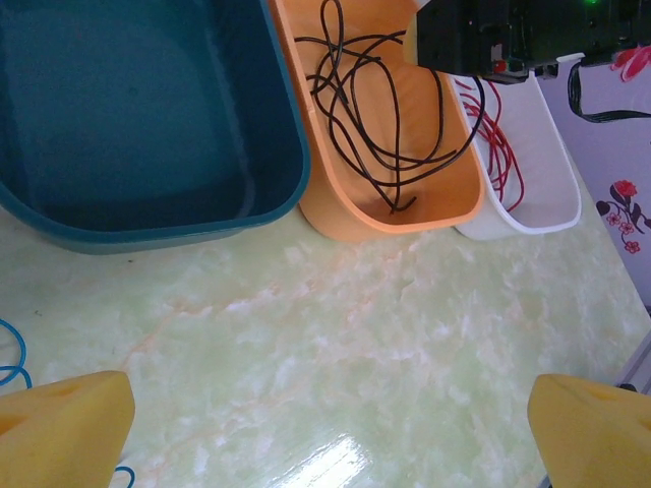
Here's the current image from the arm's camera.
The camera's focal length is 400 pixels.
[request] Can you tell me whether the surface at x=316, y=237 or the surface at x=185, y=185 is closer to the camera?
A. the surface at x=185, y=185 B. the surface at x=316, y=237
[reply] A. the surface at x=185, y=185
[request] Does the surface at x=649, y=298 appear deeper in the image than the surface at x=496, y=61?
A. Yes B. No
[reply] A. Yes
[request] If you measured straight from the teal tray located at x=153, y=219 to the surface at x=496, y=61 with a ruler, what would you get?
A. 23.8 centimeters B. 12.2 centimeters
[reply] A. 23.8 centimeters
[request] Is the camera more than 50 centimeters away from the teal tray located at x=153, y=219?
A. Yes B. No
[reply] B. No
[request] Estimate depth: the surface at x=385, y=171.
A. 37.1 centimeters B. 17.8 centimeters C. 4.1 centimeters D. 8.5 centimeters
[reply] A. 37.1 centimeters
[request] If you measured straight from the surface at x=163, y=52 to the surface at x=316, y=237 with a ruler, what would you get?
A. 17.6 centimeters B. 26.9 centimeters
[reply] A. 17.6 centimeters
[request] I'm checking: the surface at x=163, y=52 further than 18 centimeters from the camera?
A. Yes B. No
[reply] A. Yes
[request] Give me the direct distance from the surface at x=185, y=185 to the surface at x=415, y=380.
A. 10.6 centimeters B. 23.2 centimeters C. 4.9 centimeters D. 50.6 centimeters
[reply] B. 23.2 centimeters
